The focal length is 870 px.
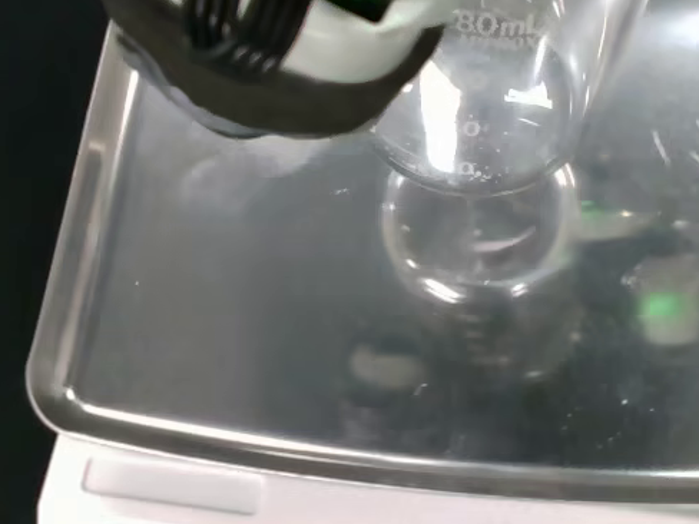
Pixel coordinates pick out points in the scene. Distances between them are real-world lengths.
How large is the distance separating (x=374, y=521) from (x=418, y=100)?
9.3 centimetres

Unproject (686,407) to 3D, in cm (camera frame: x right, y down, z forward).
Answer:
(6.6, 2.8, 16.9)

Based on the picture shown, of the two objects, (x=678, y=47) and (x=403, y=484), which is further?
(x=678, y=47)

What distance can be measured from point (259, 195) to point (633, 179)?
0.083 m

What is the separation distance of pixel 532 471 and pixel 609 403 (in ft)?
0.068

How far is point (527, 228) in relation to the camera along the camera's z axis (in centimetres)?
18.8

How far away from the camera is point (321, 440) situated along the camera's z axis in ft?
0.576

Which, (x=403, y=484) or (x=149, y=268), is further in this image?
(x=149, y=268)

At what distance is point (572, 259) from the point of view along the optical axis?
18.4 cm

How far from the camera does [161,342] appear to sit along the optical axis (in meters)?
0.188

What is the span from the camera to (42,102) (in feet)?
0.867

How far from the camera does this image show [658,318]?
0.176 metres

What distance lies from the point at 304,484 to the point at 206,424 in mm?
25

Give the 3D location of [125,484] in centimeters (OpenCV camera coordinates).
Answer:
(-5.0, 4.9, 19.5)

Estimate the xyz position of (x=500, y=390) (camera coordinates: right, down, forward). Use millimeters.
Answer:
(31, 26, 175)

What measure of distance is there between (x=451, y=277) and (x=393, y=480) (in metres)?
0.045

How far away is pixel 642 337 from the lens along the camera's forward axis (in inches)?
6.90

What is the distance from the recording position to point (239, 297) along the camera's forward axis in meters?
0.191

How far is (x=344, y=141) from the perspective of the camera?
20.3 centimetres

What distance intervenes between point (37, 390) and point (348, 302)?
66 mm
